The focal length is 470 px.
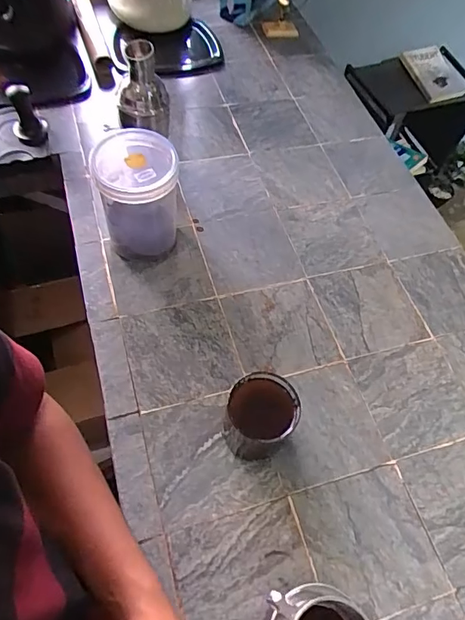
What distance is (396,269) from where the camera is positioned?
30.81 inches

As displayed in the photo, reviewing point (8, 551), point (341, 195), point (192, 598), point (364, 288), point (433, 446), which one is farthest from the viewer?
point (341, 195)

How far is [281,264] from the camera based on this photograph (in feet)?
2.501

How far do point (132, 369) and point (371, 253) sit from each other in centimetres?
43.9

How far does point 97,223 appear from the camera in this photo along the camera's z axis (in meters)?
0.781

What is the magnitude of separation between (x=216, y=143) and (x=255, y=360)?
0.460 metres

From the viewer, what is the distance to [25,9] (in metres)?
0.914

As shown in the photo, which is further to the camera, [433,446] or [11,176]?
[11,176]

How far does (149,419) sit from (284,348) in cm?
21.5

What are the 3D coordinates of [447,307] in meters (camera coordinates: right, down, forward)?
(0.347, -0.004, 0.755)

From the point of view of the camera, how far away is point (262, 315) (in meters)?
0.707

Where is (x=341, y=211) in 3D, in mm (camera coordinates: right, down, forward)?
(196, -176, 839)

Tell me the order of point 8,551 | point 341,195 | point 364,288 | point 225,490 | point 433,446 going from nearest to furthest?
point 8,551 < point 225,490 < point 433,446 < point 364,288 < point 341,195

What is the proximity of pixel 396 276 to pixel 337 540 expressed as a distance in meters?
0.425

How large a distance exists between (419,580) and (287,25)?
1177 millimetres

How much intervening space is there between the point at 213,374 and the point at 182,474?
0.460 ft

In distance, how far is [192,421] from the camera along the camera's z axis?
0.608m

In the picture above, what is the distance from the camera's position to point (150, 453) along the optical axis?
0.582 m

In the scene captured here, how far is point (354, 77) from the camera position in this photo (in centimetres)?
152.4

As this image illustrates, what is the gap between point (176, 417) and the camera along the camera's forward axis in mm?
609

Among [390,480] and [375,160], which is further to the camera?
[375,160]

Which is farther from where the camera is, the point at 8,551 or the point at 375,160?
the point at 375,160

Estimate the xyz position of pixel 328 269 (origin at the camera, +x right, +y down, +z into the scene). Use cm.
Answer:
(15.9, -6.8, 77.5)
